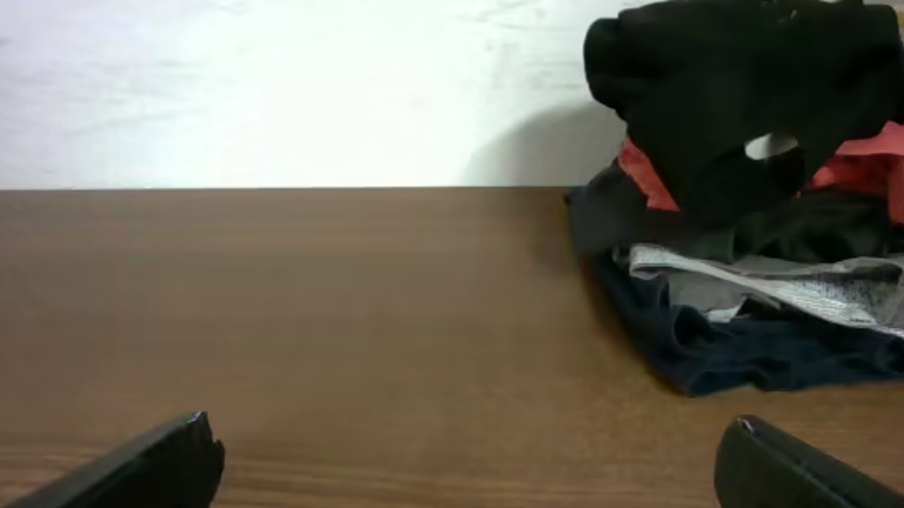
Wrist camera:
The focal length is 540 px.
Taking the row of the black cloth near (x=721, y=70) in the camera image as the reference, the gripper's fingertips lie below it.
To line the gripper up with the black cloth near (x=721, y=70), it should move 15.4 centimeters right and 3.1 centimeters up.
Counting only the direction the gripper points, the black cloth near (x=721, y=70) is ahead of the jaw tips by 27.1 centimeters.
